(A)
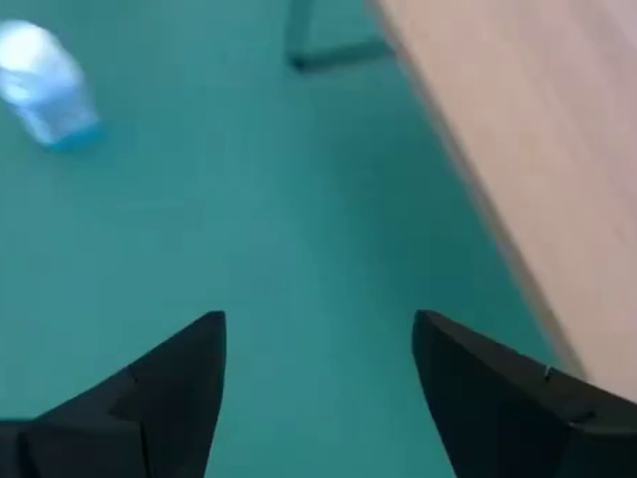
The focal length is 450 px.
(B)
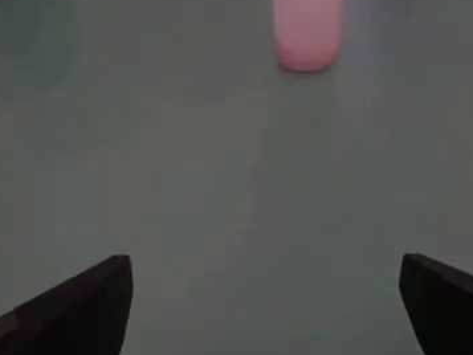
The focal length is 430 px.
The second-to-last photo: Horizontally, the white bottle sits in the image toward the left.
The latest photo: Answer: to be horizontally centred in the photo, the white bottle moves left.
